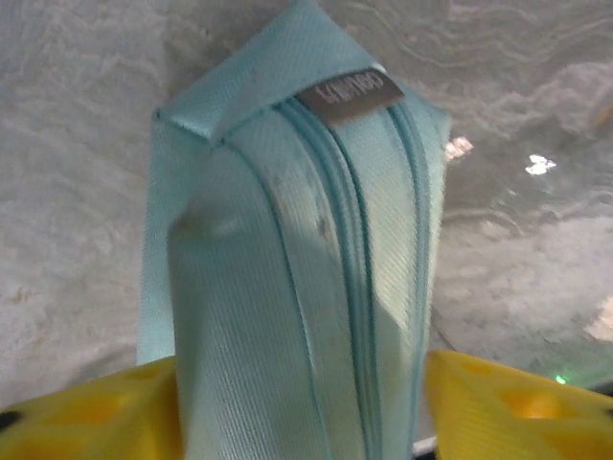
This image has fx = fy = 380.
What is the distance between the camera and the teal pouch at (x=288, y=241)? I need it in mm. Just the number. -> 62
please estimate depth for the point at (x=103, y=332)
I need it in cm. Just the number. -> 13.8
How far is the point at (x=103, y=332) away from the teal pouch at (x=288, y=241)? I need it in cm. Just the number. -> 11.1
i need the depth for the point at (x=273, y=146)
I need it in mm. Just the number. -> 64
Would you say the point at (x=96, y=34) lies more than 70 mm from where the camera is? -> yes
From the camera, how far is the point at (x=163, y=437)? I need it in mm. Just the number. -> 74
